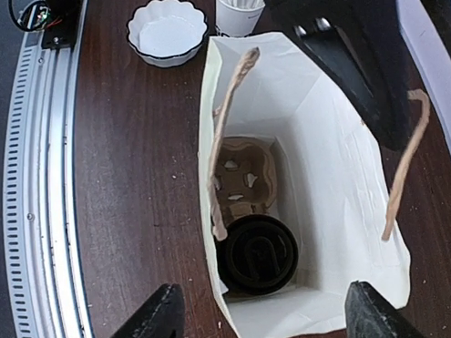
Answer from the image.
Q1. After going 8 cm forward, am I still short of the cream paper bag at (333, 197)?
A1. Yes.

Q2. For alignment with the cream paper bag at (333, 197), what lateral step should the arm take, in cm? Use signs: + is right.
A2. 7.2

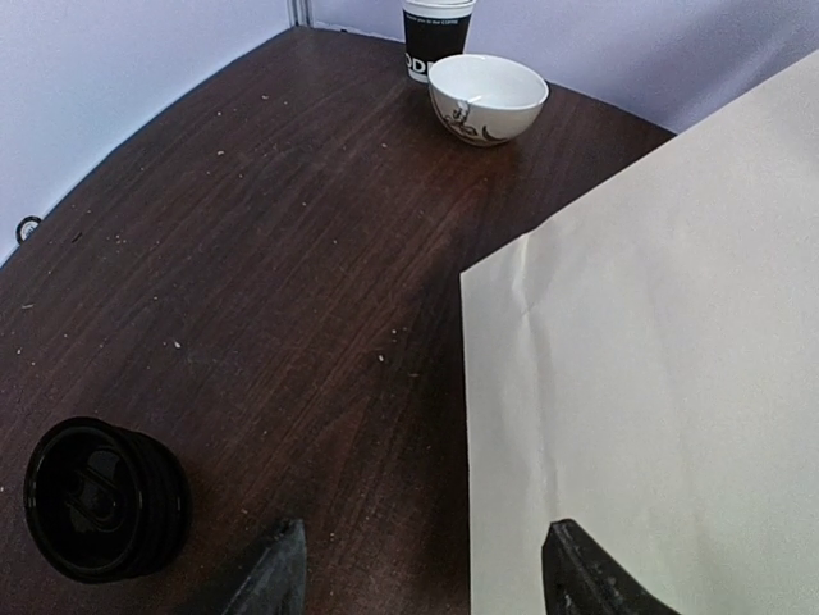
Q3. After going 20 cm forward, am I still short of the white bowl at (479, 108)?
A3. Yes.

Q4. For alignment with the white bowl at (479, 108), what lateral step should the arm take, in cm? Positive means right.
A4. 4.6

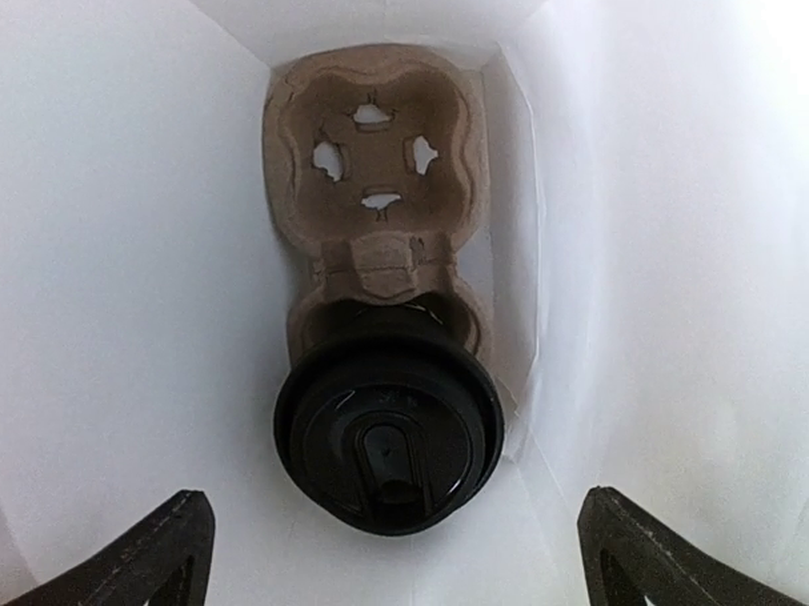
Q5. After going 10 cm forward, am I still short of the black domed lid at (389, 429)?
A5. No.

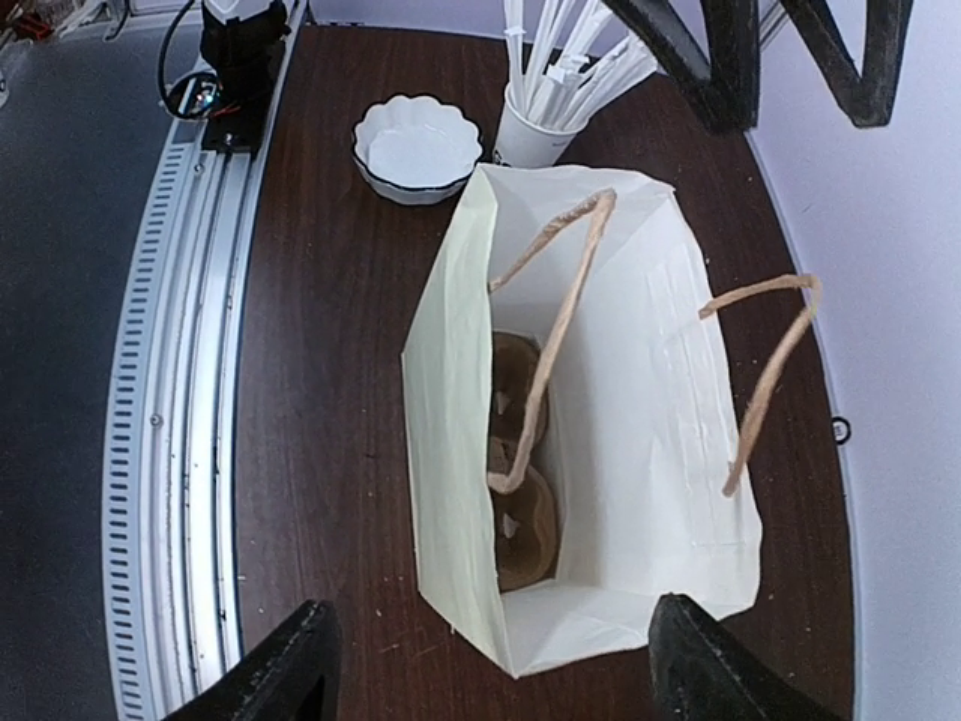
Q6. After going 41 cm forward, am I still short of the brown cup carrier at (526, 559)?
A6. No.

